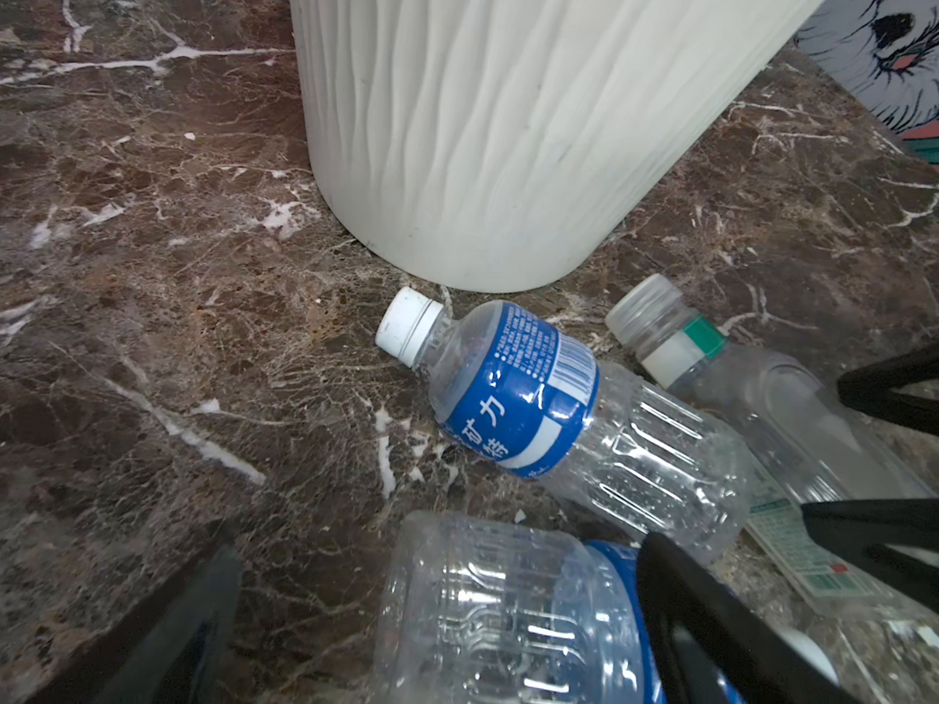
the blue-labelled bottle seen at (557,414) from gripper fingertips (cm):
8.4
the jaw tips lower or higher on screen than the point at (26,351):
lower
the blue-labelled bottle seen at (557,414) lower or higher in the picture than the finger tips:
higher
